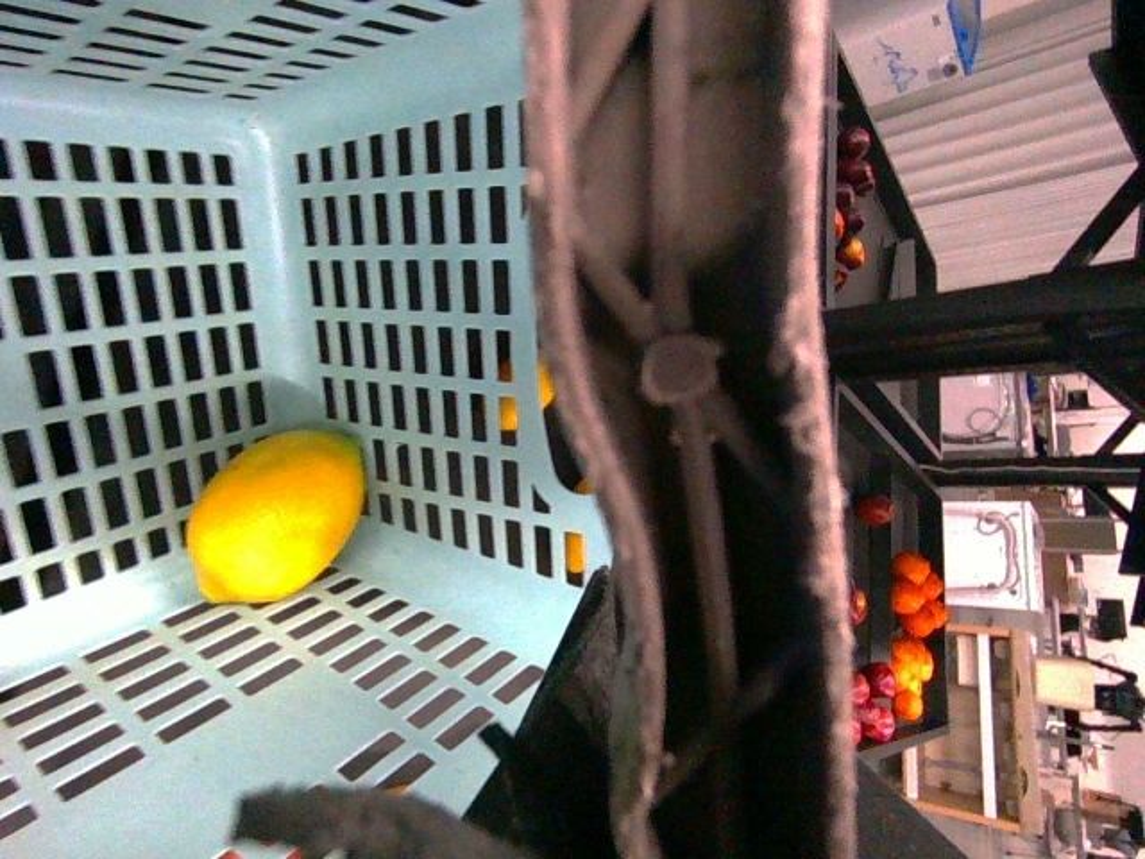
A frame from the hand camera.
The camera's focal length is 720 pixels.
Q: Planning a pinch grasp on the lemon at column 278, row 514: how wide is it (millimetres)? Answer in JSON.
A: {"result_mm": 70}
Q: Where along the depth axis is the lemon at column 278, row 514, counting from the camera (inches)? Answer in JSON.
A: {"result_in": 11.6}
